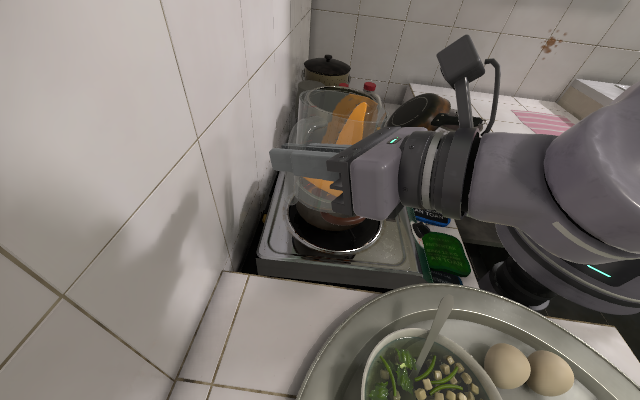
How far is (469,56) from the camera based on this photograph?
0.169 metres

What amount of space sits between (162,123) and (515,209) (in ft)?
0.963

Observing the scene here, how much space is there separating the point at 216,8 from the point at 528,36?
4.366ft

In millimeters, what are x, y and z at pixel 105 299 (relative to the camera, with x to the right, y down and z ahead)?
(-171, 79, 205)

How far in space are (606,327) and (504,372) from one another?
267 mm

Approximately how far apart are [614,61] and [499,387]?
1524 millimetres

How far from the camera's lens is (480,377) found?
314 millimetres

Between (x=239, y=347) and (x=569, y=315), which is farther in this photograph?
(x=569, y=315)

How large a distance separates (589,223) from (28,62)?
0.303m

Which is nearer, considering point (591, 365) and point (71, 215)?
point (71, 215)

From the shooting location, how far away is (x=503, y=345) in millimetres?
362

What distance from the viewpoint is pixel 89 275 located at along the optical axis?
0.187 meters

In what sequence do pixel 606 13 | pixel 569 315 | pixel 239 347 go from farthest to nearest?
pixel 569 315
pixel 606 13
pixel 239 347

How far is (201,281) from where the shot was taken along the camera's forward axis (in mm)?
378

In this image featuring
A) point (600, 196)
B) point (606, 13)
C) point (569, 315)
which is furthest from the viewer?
point (569, 315)

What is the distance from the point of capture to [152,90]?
22.5 centimetres

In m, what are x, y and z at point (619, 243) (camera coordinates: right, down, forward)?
(0.153, 0.022, 0.132)

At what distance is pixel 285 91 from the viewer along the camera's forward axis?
79.2cm

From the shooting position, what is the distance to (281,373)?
1.153 feet

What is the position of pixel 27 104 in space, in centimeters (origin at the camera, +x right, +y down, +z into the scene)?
(-15.4, -5.0, 13.5)

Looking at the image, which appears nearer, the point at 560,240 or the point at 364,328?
the point at 560,240

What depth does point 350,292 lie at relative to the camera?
44.5cm

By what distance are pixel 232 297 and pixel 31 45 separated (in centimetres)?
37.3
